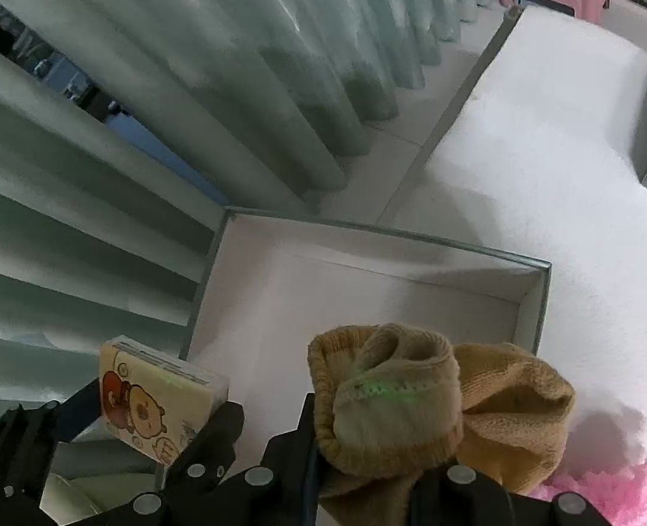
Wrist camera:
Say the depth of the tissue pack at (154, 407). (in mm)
144 millimeters
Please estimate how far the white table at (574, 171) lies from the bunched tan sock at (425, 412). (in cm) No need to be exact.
30 centimeters
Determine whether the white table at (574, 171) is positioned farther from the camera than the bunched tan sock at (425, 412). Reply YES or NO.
YES
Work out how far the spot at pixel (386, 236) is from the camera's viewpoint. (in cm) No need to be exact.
22 centimeters
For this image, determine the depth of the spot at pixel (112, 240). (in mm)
505 millimeters
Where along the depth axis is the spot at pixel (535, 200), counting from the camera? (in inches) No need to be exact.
11 inches
